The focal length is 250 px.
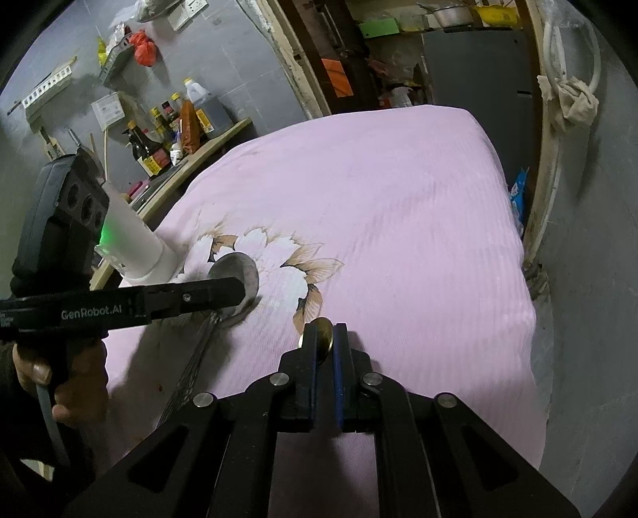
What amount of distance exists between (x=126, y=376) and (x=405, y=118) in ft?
1.433

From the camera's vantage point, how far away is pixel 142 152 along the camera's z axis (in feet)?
2.206

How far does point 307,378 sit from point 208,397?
3.5cm

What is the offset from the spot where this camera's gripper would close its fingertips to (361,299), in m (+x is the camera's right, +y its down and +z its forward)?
(0.022, -0.019, 0.007)

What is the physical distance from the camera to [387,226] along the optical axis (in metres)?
0.164

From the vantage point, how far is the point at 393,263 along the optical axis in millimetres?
144

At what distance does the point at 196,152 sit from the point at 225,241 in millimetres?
661

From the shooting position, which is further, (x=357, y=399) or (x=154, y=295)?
(x=154, y=295)

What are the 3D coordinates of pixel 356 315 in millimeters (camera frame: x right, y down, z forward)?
(20, 25, 131)

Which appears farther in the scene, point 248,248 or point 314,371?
point 248,248

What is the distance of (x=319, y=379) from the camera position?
0.372 ft

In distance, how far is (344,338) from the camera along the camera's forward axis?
10.4 centimetres

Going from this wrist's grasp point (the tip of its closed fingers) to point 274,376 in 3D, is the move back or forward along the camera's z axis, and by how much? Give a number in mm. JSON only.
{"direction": "back", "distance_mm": 51}

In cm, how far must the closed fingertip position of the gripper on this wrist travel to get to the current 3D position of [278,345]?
2.6

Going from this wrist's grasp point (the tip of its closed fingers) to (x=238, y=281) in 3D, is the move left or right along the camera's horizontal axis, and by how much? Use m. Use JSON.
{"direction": "left", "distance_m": 0.054}

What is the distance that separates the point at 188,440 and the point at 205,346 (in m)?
0.111

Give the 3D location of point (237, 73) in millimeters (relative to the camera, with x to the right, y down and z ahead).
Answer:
(-262, -616, 556)

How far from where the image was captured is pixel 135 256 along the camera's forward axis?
208 millimetres

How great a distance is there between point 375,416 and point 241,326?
0.110 m

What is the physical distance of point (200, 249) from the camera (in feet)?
0.756

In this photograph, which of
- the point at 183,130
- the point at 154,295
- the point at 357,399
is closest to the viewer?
the point at 357,399

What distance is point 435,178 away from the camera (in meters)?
0.178

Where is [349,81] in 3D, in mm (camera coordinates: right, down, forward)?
(162, -1066, 1090)

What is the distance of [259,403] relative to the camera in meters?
0.065

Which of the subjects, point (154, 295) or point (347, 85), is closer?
point (154, 295)

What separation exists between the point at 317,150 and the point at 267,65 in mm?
535

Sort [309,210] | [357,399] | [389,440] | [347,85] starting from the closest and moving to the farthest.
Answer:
[389,440], [357,399], [309,210], [347,85]
